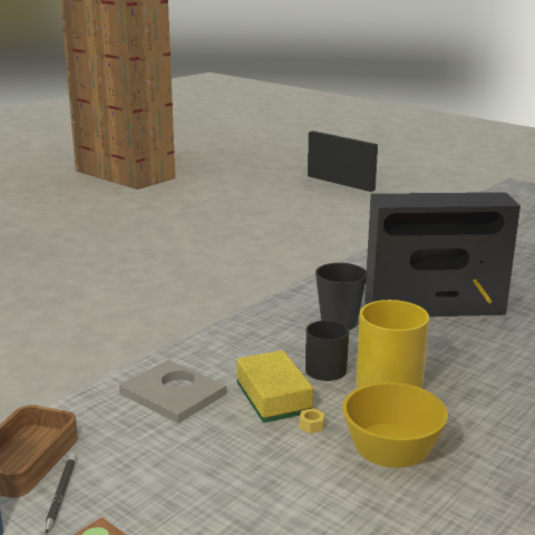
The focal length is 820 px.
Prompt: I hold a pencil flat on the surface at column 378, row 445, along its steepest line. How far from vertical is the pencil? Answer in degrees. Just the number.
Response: 18

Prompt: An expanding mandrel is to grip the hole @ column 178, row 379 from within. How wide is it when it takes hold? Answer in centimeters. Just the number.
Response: 3.9

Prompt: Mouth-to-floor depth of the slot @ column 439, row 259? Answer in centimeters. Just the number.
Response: 3.1

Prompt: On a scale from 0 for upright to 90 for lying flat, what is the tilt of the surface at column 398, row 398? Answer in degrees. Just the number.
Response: 18

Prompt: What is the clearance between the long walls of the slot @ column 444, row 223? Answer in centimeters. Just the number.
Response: 3.3

